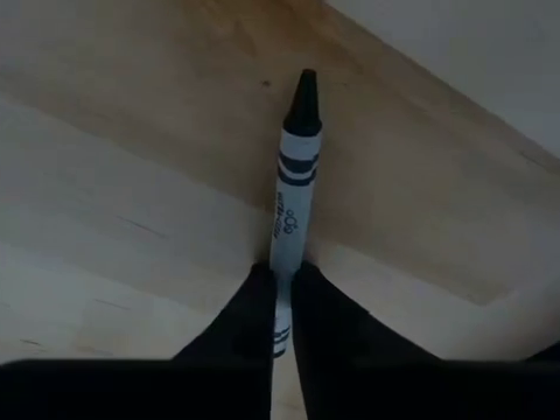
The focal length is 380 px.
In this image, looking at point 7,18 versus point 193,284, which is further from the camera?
point 193,284

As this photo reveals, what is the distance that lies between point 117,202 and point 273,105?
0.044 meters

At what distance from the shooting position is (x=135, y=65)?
0.068 m

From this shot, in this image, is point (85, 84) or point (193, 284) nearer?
point (85, 84)

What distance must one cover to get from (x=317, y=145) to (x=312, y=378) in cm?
4.7

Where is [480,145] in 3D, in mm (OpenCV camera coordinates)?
(41, -13, 81)

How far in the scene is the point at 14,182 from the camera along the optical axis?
8.4 centimetres

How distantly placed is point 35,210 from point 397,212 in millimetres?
89

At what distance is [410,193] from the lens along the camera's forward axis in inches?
3.47

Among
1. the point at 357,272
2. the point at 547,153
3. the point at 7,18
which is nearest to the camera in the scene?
the point at 7,18

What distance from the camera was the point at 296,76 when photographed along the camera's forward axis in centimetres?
7.1

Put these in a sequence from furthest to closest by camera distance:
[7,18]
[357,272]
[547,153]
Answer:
[357,272] > [547,153] > [7,18]

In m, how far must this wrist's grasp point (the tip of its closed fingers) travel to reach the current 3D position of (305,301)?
0.029

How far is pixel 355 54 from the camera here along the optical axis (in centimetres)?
6.9

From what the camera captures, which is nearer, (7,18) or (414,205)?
(7,18)

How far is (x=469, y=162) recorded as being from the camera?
8.3cm

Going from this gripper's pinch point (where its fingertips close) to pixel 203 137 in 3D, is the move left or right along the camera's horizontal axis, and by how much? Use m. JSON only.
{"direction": "left", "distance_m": 0.017}

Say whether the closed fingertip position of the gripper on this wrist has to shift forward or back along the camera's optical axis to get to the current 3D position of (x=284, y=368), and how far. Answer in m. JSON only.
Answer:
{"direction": "forward", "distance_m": 0.029}

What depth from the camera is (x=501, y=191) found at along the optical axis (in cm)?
8.8

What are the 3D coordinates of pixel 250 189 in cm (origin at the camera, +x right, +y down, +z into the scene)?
(-0.7, -0.5, 8.6)

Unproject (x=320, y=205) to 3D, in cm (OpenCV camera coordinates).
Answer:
(0.9, -0.1, 9.0)

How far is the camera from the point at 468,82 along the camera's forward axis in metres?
0.072

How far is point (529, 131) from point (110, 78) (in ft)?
0.272

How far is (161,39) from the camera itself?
0.215 feet

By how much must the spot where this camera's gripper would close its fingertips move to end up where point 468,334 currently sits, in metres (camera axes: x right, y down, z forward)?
(0.058, 0.020, 0.014)

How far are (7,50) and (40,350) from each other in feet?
0.359

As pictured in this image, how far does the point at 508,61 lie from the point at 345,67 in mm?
28
